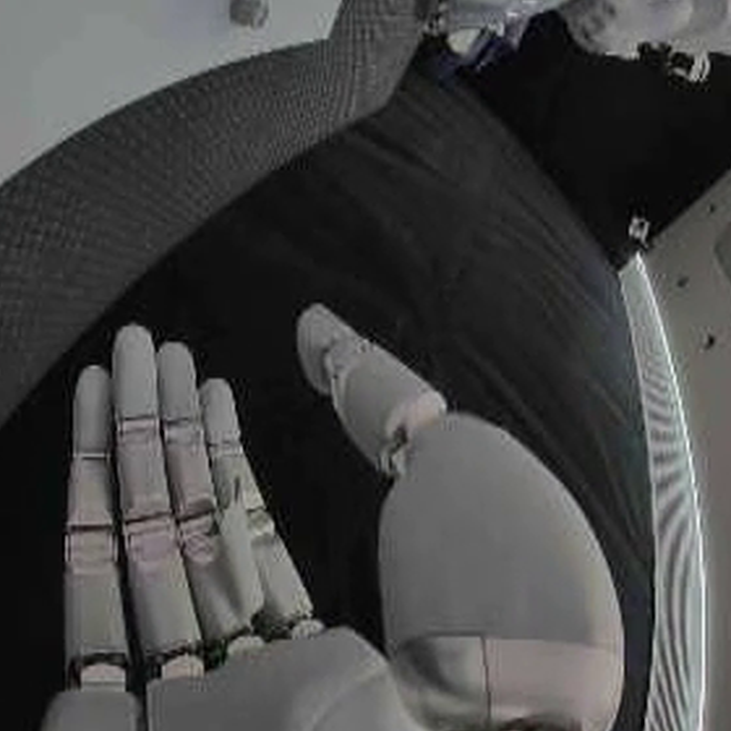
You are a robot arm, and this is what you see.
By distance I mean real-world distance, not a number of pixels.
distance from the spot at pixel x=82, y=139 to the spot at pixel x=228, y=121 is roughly 148 mm
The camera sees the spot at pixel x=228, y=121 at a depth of 268 mm.
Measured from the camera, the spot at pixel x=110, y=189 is 186 mm away.
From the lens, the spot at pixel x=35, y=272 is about 152 mm away.
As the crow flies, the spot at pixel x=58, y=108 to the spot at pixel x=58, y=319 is 130 mm.
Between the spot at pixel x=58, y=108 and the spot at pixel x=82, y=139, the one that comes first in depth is the spot at pixel x=58, y=108.
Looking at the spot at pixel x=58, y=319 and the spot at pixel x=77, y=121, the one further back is the spot at pixel x=58, y=319.
